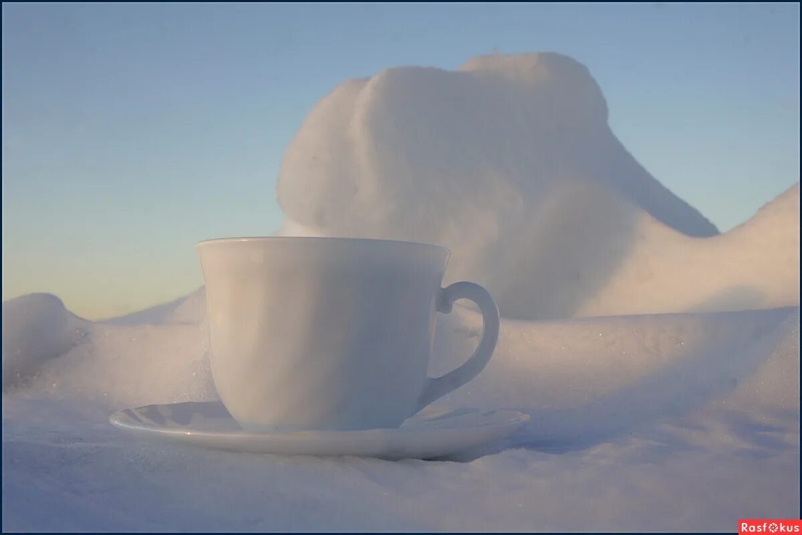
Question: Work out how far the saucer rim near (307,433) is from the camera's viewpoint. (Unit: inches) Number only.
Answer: 15.6

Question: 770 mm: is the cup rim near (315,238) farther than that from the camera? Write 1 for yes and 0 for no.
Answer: 0

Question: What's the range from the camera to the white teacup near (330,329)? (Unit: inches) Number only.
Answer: 16.2

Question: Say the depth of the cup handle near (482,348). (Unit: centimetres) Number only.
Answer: 45.3

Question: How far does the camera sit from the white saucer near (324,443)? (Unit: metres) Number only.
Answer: 0.384

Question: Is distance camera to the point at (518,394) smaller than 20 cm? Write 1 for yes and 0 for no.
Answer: 0

